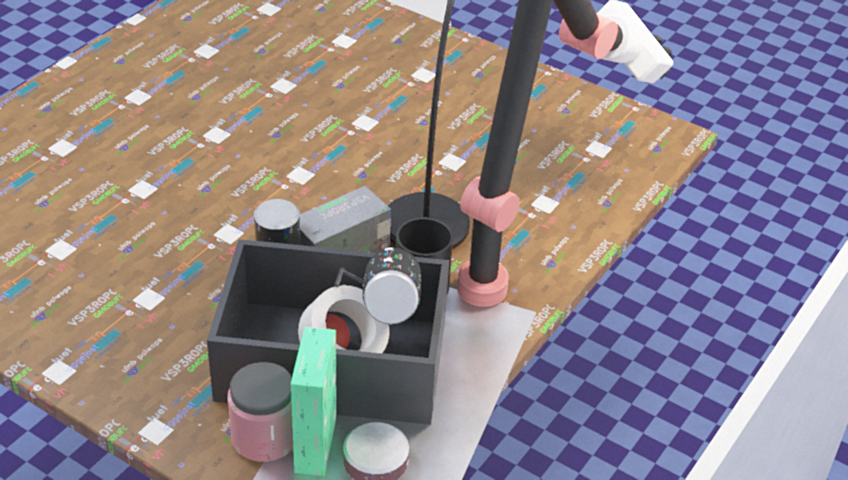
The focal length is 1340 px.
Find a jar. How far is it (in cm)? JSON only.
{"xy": [261, 412], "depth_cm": 168.7}
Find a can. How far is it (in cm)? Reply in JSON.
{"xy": [375, 452], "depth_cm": 172.8}
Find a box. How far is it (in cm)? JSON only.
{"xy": [314, 401], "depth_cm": 164.4}
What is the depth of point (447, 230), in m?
1.96
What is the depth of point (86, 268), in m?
2.01
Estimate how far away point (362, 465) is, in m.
1.71
